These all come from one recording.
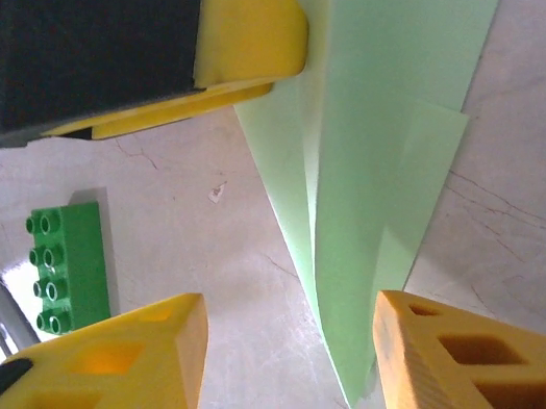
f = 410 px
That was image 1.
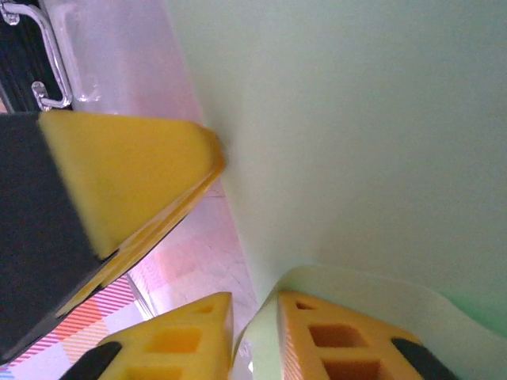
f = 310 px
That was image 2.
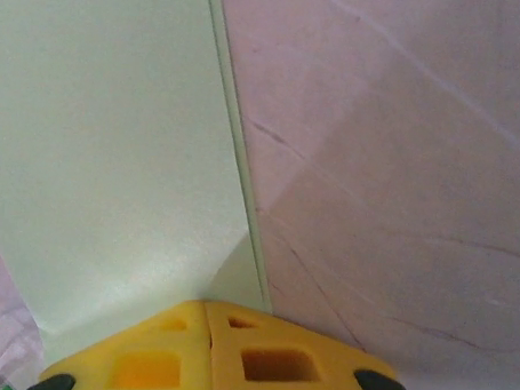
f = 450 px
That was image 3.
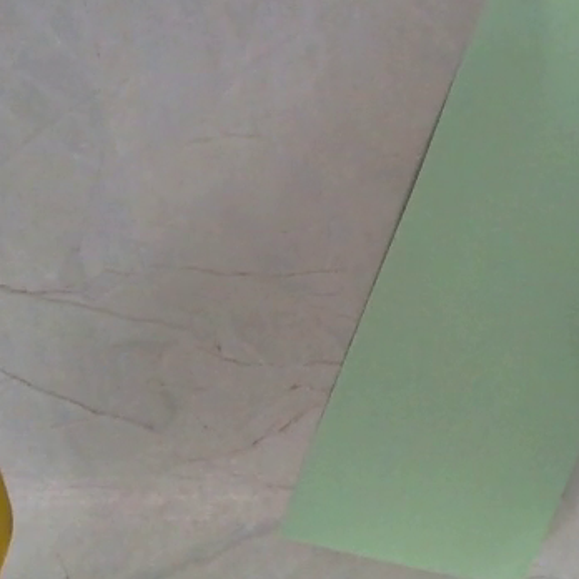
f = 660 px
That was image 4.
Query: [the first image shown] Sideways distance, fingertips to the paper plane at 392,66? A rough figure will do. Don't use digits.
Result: Right by three centimetres.
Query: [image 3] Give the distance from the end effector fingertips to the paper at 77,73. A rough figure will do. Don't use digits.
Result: Six centimetres.
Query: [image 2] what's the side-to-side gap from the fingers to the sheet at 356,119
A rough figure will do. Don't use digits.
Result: Right by two centimetres.
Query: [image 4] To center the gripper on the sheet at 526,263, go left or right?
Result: Right.
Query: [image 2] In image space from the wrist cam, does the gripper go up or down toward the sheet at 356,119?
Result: Up.
